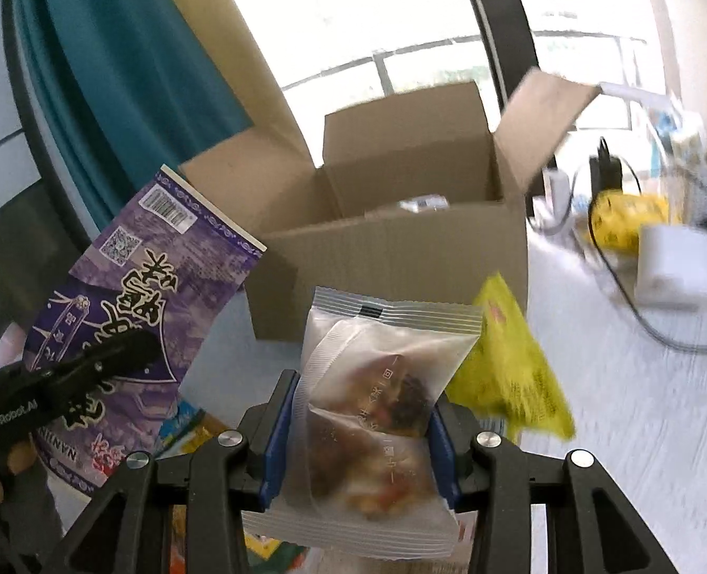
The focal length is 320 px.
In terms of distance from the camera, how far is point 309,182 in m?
0.46

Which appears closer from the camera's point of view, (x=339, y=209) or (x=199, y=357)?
(x=199, y=357)

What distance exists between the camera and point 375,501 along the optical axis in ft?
0.28

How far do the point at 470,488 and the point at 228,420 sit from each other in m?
0.30

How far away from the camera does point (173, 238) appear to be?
0.18 meters

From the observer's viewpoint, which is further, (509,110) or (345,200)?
(345,200)

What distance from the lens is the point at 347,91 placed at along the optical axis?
170.2cm

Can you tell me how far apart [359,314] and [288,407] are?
1.76 inches

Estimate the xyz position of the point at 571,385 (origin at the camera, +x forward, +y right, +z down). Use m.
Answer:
(0.214, 0.179, 0.081)

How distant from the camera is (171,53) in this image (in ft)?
1.05

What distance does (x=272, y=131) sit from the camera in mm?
443

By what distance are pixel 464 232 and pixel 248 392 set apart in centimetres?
27.0

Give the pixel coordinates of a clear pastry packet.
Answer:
(379,411)

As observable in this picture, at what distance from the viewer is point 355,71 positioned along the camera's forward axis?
161.0 centimetres

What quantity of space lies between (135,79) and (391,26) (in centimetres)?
162.4

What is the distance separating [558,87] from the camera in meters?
0.22

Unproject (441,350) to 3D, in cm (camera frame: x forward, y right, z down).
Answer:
(10.3, 2.9, 2.1)
